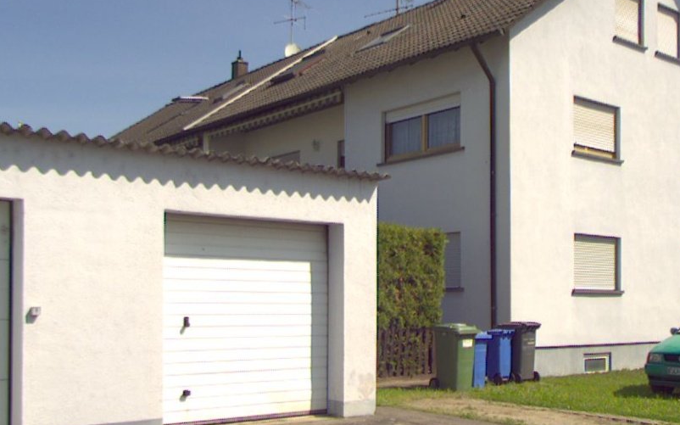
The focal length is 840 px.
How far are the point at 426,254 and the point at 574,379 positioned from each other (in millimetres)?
3392

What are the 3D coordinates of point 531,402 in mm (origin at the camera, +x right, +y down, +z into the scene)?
(2778, 2649, 12000)

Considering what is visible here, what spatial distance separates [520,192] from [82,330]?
10458 millimetres

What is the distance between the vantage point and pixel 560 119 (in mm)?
17439

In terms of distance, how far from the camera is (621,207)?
61.0 ft

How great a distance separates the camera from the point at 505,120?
16590mm

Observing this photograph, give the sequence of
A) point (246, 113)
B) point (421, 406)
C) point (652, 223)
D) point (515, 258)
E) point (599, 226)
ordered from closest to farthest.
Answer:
point (421, 406) → point (515, 258) → point (599, 226) → point (652, 223) → point (246, 113)

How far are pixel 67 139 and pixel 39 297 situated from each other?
1466 mm

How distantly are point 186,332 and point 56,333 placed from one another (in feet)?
5.11

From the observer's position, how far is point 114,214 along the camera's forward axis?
27.5 feet

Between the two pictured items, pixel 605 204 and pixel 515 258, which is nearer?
pixel 515 258

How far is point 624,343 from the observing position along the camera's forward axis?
60.4 ft

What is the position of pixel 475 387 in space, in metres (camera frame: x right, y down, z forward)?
(2.21, 2.74, 13.47)

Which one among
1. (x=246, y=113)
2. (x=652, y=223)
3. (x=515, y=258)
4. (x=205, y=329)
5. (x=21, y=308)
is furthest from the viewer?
(x=246, y=113)

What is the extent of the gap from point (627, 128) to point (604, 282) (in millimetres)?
3392

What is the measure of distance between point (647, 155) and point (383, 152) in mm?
6053

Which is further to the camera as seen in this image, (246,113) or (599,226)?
(246,113)

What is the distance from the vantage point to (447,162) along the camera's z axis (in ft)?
58.3

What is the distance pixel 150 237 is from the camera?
860 cm

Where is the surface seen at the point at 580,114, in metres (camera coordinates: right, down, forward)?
(5.13, -2.00, 18.08)

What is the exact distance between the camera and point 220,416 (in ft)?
30.3

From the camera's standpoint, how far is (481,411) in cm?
1096

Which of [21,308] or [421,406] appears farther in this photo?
[421,406]
